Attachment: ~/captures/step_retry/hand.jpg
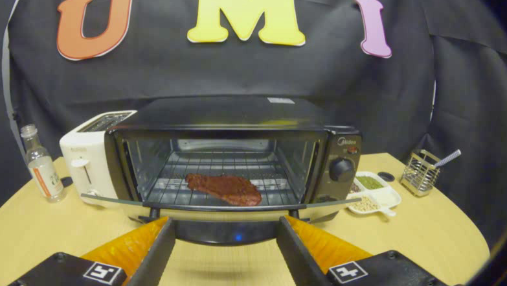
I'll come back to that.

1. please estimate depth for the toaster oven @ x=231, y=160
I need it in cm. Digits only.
45.2
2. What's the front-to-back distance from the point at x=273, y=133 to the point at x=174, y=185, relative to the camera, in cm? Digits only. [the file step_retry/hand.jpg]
9.2
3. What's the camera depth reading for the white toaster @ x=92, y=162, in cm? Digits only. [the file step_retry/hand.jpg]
26.4
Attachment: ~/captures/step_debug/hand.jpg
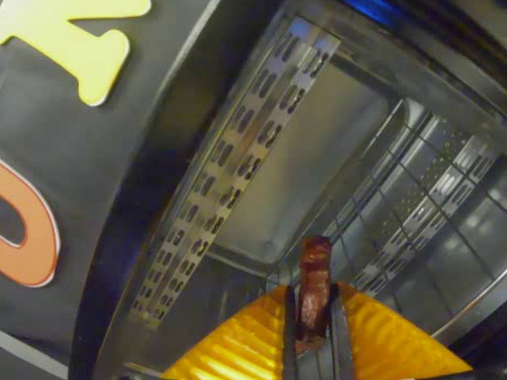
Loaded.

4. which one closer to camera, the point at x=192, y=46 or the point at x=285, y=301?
point at x=192, y=46
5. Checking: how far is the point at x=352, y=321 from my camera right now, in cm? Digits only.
10.9
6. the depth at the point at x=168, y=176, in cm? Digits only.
8.8
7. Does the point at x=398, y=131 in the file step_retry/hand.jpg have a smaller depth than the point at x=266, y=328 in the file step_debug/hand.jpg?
no
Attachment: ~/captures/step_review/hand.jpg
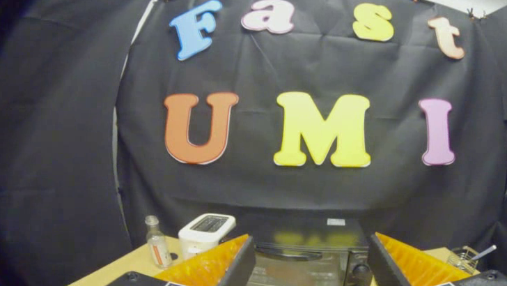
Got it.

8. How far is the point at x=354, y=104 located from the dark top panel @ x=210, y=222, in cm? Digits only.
67.7
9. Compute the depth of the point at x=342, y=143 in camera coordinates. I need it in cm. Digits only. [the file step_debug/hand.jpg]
30.6
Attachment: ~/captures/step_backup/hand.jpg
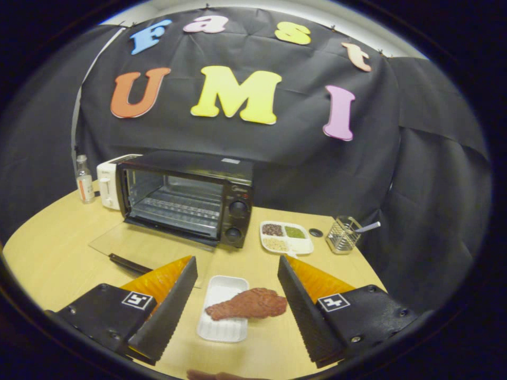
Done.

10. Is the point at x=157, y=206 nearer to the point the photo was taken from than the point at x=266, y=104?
yes
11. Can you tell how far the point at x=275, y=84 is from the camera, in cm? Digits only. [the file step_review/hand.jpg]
81.1
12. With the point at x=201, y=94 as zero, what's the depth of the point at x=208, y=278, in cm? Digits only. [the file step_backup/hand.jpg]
-27.4
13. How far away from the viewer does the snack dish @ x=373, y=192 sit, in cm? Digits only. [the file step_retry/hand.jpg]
41.4
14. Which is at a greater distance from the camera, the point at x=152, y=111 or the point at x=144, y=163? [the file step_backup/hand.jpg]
point at x=152, y=111
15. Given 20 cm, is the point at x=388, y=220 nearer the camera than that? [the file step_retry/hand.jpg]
no
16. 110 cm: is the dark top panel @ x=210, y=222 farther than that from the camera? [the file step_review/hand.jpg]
no
